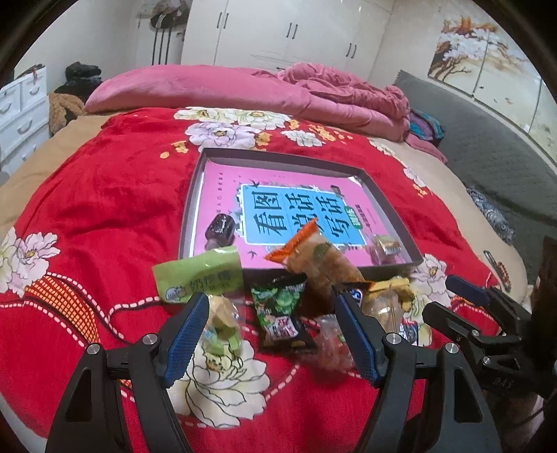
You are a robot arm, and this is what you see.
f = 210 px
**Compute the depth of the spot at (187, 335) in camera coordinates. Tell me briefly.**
It's roughly 8.1 centimetres from the lens.

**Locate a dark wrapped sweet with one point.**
(219, 228)

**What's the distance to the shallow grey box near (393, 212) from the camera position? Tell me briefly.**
31.1 centimetres.

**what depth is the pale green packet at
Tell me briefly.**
Depth: 16.5 centimetres.

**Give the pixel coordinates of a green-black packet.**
(278, 309)

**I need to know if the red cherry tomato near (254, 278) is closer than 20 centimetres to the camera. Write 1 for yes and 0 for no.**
I don't see any red cherry tomato in this image.

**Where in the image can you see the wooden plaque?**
This image doesn't seem to have a wooden plaque in it.

